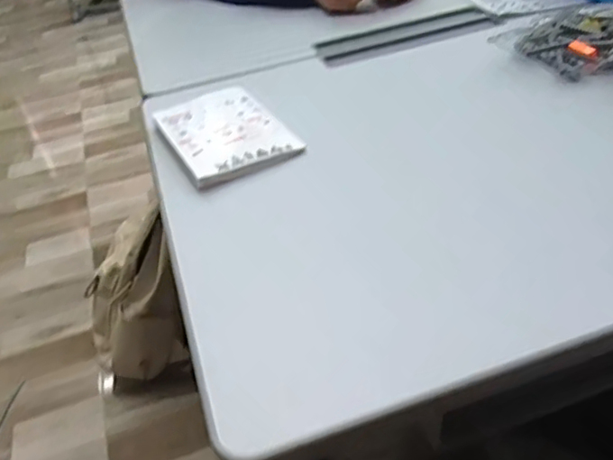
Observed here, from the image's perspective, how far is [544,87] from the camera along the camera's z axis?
63.1cm

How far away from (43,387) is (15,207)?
672 millimetres

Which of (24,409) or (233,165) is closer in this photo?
(233,165)

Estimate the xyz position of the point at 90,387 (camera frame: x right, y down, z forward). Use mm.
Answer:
(-429, 313, 1147)

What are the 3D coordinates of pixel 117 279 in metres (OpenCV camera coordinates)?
(-0.335, 0.087, 1.025)

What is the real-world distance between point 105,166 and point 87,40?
127.6 cm

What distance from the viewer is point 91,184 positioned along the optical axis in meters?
1.659

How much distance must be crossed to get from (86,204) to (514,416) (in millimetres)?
1382

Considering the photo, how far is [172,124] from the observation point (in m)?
0.590

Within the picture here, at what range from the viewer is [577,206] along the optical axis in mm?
742

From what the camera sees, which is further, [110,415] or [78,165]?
[78,165]

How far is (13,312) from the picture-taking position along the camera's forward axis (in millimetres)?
1314

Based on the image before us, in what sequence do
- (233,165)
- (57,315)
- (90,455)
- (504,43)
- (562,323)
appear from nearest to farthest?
(233,165), (504,43), (562,323), (90,455), (57,315)

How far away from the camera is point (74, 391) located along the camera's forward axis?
3.749ft

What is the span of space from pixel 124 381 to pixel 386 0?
805mm

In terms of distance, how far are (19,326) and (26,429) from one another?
11.17 inches

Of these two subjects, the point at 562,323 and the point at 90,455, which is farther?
the point at 90,455

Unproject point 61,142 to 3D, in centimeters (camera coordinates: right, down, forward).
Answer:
(-77.6, -27.6, 182.9)

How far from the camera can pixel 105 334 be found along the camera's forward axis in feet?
3.539

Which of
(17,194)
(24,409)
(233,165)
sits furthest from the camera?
(17,194)

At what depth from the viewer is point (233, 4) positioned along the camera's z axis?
91.7 centimetres

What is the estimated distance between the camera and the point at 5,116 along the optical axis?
81.72 inches

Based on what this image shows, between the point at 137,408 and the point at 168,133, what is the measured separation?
2.246 feet
